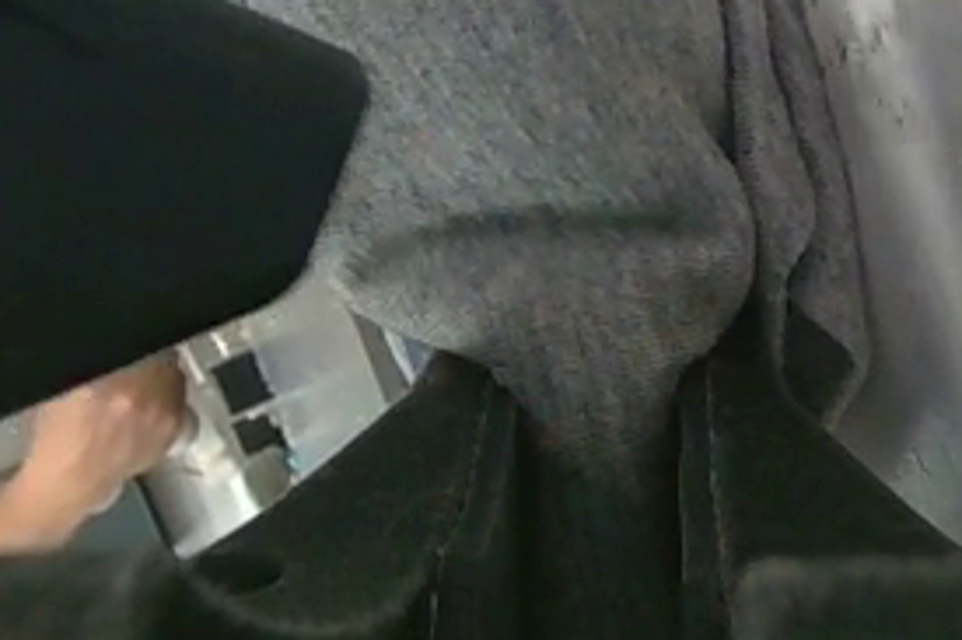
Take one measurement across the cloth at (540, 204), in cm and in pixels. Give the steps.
Real size ≈ 4.4 cm
Edges: (351, 301), (815, 65)
Size in the image = √((815 - 351)² + (301 - 65)²) = 521 px
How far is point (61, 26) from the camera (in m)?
0.072
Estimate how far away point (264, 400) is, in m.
0.753
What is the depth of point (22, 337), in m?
0.072
